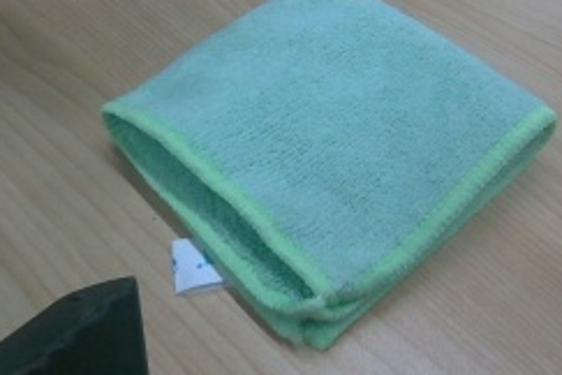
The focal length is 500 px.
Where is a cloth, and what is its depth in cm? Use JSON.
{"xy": [329, 149], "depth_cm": 17.2}
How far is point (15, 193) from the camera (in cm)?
19.4
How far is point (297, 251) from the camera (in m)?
0.150
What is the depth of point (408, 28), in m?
0.194
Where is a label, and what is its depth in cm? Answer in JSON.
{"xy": [195, 265], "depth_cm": 17.2}
